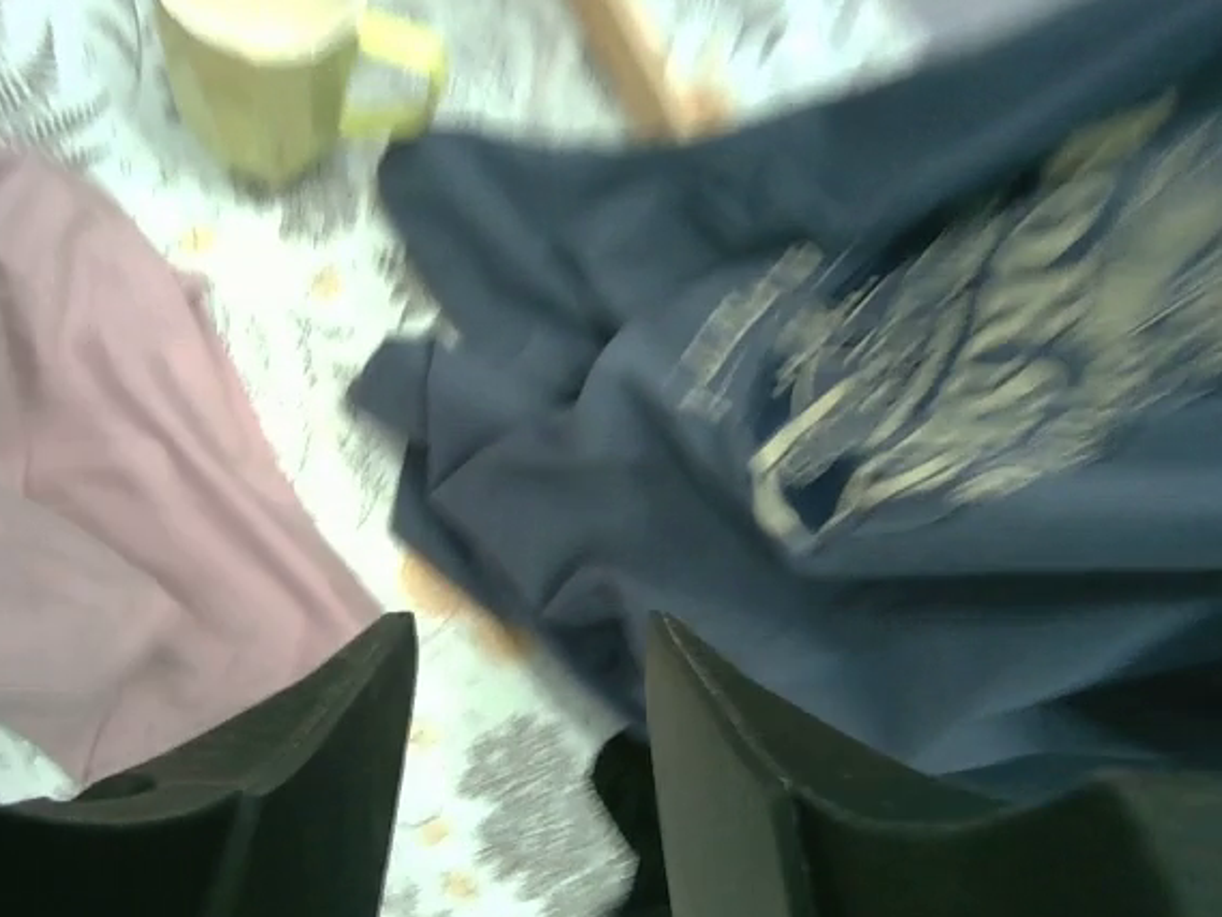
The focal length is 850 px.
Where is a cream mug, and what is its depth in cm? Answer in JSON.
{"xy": [260, 69], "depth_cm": 31.5}
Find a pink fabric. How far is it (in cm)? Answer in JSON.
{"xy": [89, 563], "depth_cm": 33.0}
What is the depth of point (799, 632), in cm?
28.6
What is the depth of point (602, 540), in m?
0.355
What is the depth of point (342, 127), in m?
0.385
